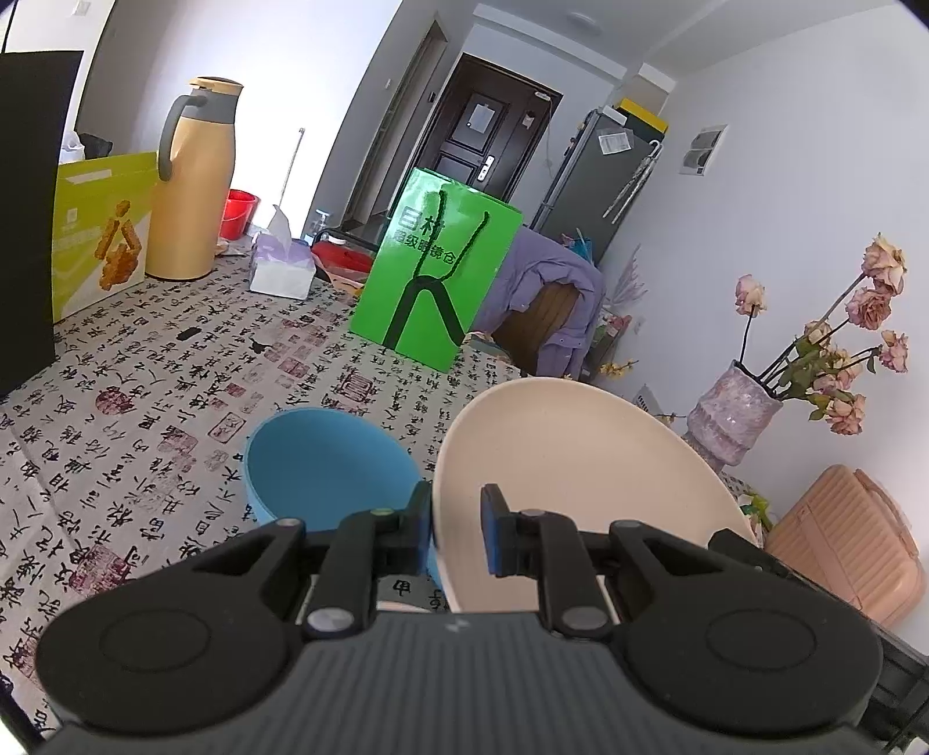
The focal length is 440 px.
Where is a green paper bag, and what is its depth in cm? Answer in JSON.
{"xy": [450, 234], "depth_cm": 60.8}
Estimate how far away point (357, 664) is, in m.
0.048
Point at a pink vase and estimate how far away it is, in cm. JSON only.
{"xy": [733, 412], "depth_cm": 64.6}
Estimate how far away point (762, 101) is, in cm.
142.0
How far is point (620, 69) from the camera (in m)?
3.514
